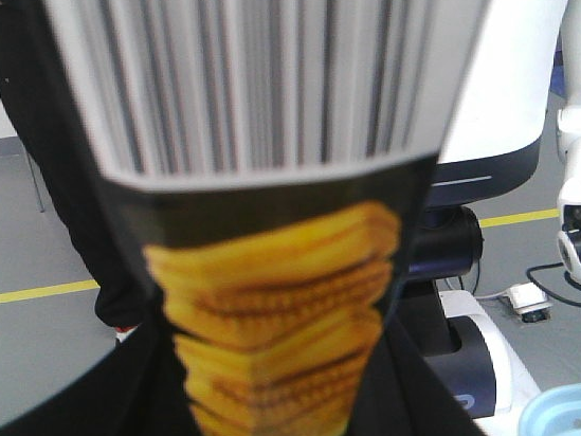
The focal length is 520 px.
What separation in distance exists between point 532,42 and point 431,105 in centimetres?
61.0

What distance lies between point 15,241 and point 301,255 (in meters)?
2.510

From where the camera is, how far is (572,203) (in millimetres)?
536

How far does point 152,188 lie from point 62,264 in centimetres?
220.6

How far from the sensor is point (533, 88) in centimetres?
61.1

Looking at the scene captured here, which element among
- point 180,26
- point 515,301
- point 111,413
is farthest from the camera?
point 515,301

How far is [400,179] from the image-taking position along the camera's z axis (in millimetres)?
61

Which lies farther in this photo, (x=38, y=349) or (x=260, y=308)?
(x=38, y=349)

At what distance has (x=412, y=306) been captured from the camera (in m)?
0.998

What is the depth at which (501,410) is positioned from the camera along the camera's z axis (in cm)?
94.9

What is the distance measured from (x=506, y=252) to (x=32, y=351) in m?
1.645

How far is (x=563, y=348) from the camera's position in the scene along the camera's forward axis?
4.932 feet

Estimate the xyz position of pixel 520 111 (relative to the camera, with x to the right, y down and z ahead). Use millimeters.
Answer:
(268, -125, 616)

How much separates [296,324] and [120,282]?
4.826ft

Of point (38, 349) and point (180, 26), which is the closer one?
point (180, 26)

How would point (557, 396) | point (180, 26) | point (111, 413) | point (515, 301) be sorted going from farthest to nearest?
point (515, 301) → point (557, 396) → point (111, 413) → point (180, 26)

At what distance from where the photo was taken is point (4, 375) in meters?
1.590

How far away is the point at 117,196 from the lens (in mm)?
60

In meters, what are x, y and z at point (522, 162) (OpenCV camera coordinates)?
(0.283, -0.068, 0.647)

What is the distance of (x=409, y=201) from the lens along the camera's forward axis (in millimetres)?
64

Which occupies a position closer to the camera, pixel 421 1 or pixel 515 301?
pixel 421 1

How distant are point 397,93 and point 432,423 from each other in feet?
0.159

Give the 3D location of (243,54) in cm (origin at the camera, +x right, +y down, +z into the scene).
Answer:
(-0.5, -1.6, 5.1)
